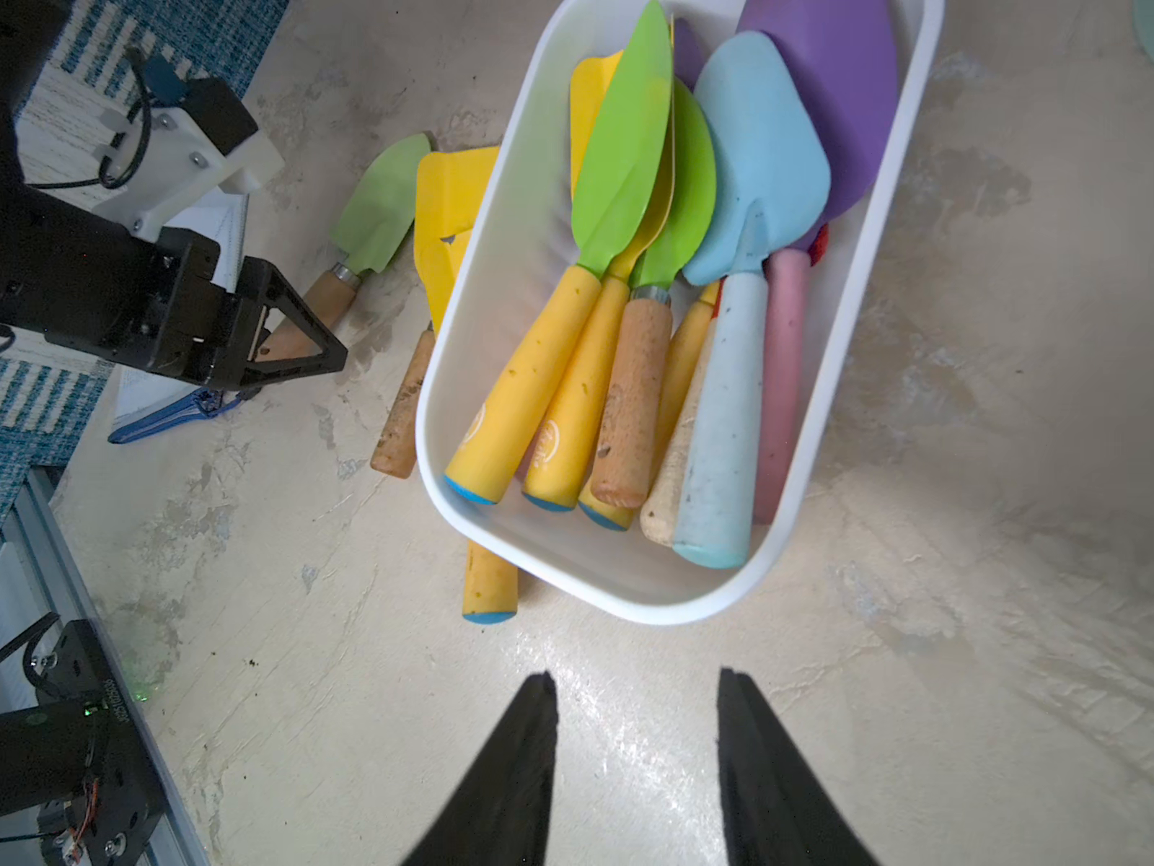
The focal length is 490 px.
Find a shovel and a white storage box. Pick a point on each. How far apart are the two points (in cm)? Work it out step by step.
Shovel: at (769, 157), depth ≈ 19.2 cm
White storage box: at (476, 344), depth ≈ 22.5 cm
Difference in the image plane ≈ 14.1 cm
Depth difference = 22.5 − 19.2 = 3.3 cm
Total distance = √(difference in the image plane² + depth difference²) = √(14.1² + 3.3²) = 14.5 cm
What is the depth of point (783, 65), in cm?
18.4
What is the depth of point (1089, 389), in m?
0.18
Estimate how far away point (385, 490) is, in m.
0.31
